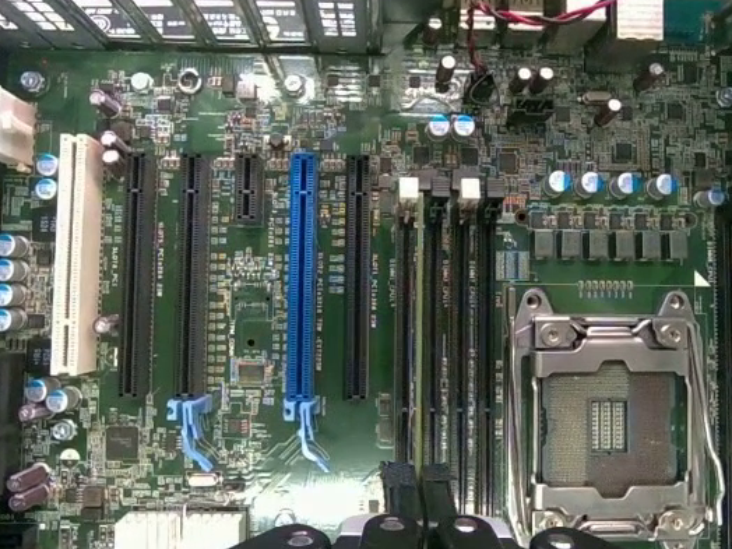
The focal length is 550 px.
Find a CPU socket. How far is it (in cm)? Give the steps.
Location: (612, 458)
Opposite edges: (507, 424), (711, 426)
Apparent span = sqrt((711 - 507)^2 + (426 - 424)^2) = 204 px
Real span ≈ 7.8 cm
Depth = focal length * real span / apparent span = 550 * 7.8 / 204 = 21.0 cm
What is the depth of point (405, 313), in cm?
21.1
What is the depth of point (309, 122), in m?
0.215
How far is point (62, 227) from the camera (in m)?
0.195
